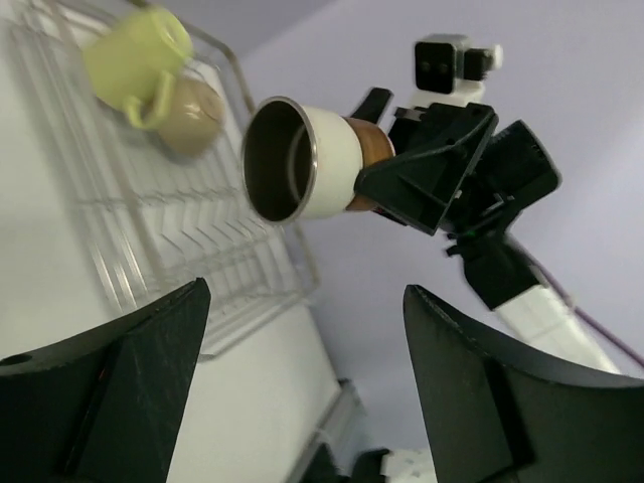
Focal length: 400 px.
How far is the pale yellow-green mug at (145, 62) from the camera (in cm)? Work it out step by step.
Physical size ≈ 12.7 cm
Opposite edges: (105, 103), (182, 26)
Size in the image = sqrt((182 - 105)^2 + (103 - 26)^2) = 109 px
Depth = focal length * physical size / size in the image = 400 * 12.7 / 109 = 46.6 cm
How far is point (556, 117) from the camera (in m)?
0.64
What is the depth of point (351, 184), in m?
0.24
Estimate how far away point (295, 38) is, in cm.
75.9
